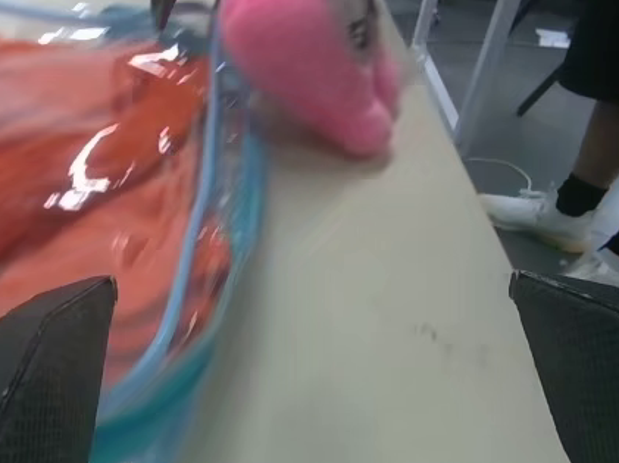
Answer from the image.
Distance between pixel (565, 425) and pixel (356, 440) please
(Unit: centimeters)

That's roughly 7.7 centimetres.

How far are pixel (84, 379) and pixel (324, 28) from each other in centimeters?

Just about 17.4 centimetres.

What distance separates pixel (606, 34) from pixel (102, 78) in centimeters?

Around 91.4 centimetres, point to point.

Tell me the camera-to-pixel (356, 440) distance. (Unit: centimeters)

Depth: 15.6 centimetres.

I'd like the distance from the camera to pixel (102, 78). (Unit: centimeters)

23.5 centimetres or so.

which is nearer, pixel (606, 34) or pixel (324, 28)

Going with pixel (324, 28).

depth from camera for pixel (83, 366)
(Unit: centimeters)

Close to 8.1 centimetres.

